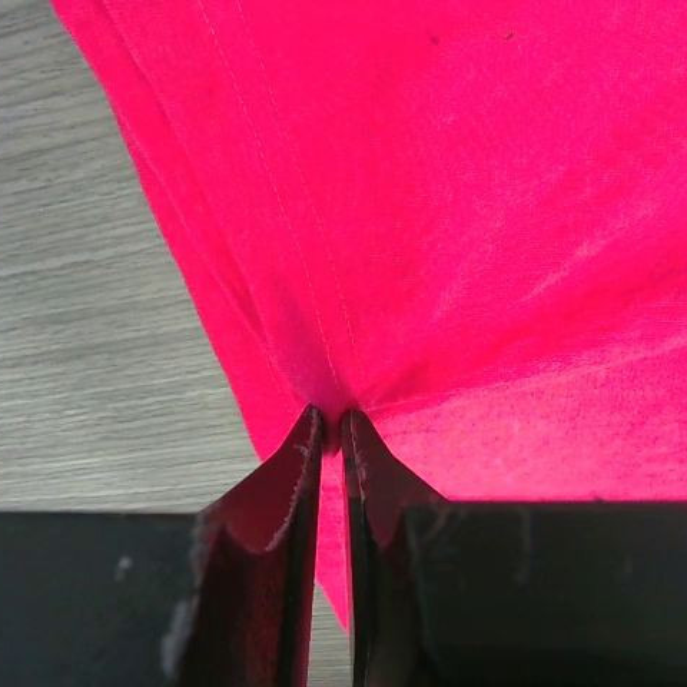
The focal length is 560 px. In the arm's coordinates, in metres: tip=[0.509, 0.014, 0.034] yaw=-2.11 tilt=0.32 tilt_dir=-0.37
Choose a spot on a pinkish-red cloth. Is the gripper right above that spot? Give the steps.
Pinkish-red cloth: pixel (504, 228)
Where the gripper would land: (336, 404)
Error right in the image ~ 0.038 m
Error up in the image ~ 0.052 m
Image right, in the arm's axes = (cos(yaw), sin(yaw)) = (cos(-2.11), sin(-2.11)) = (-0.513, -0.858)
Image up, in the arm's axes = (-sin(yaw), cos(yaw)) = (0.858, -0.513)
Move = error right * image right + error up * image up = 0.038 * (-0.513, -0.858) + 0.052 * (0.858, -0.513) = (0.025, -0.059) m
Target = tip + move = (0.509, 0.014) + (0.025, -0.059) = (0.534, -0.045) m
Distance to move = sqrt(0.025**2 + (-0.059)**2) = 0.064 m
Lined up (within 0.02 m)? 0.064 >= 0.02, so no
